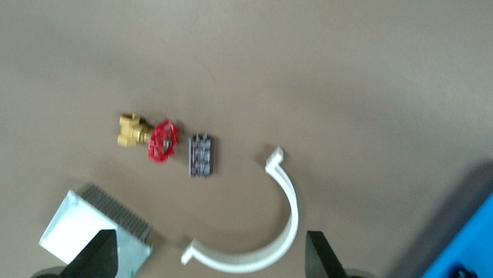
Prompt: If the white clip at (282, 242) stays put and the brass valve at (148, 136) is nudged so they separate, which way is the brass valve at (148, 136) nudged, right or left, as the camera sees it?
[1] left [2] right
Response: 1

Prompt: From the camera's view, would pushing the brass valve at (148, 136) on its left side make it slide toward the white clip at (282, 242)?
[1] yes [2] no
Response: 1

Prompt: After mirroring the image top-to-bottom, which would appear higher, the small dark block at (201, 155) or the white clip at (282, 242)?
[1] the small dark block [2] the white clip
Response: 2

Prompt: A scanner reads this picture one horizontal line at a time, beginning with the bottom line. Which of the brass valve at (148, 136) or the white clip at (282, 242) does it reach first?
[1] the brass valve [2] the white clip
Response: 2

